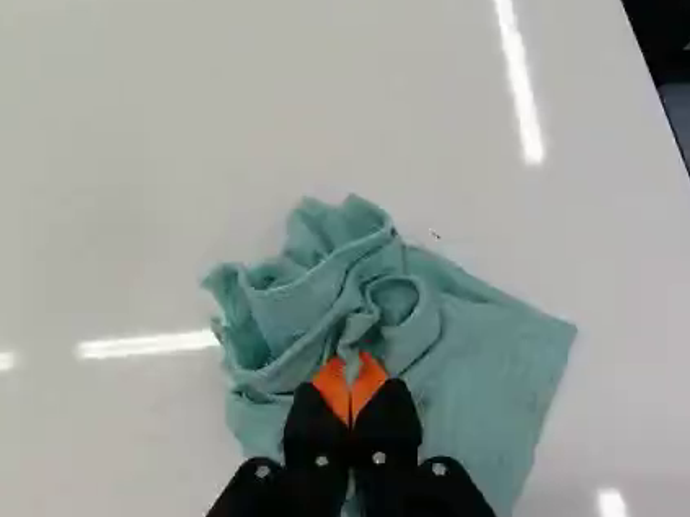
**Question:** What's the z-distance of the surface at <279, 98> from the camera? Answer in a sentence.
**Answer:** I'd say 27.8 centimetres.

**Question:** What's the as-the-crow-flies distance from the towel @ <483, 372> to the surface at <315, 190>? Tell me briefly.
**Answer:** 14.9 centimetres or so.

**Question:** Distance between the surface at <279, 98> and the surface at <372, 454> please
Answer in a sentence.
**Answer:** I'd say 23.8 centimetres.

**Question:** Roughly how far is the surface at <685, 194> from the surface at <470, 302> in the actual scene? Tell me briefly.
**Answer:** About 16.0 centimetres.

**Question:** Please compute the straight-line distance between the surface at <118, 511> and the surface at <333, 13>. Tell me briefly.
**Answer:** Around 34.8 centimetres, point to point.

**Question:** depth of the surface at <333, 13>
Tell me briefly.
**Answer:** Close to 29.9 centimetres.

